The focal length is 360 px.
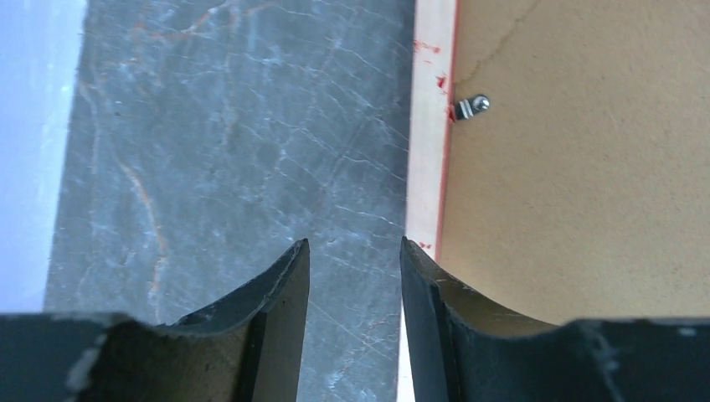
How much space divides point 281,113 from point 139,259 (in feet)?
0.656

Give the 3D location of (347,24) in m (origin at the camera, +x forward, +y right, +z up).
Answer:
(0.171, -0.007, 0.084)

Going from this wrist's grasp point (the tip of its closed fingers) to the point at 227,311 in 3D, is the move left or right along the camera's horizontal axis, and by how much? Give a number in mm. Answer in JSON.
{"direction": "left", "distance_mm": 27}

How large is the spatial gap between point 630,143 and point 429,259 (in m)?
0.095

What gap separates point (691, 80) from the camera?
0.418 feet

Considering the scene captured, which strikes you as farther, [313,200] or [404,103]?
[313,200]

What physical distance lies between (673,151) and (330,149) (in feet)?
0.488

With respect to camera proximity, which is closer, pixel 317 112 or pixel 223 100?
pixel 317 112

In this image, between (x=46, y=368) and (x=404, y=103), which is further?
(x=404, y=103)

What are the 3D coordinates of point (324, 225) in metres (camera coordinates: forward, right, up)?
(0.218, -0.022, -0.014)

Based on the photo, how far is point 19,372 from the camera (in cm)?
3.1

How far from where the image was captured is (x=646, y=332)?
3.3 centimetres

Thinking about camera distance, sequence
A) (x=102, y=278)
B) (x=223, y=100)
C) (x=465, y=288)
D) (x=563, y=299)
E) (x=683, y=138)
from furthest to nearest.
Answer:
1. (x=102, y=278)
2. (x=223, y=100)
3. (x=563, y=299)
4. (x=683, y=138)
5. (x=465, y=288)

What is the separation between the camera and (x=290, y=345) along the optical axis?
0.328ft

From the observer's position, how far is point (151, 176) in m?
0.261

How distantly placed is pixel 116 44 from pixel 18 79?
0.080 metres

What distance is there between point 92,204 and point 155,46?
0.530ft

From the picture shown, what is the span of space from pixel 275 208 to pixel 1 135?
217mm

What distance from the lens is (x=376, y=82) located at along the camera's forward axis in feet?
0.578

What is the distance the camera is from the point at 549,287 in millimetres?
168

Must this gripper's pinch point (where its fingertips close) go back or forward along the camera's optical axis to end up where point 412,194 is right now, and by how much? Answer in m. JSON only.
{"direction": "forward", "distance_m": 0.026}

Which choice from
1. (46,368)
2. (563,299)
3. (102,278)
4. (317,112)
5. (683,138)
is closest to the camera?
(46,368)

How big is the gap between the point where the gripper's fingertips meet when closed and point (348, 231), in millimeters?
64

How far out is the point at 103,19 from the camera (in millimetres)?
227

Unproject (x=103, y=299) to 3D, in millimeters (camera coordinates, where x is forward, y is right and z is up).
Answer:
(350, -251, -94)

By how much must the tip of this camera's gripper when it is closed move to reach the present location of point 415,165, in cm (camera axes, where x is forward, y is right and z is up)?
(2.2, 2.8, 3.6)

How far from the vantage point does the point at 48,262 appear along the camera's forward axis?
1.195 feet
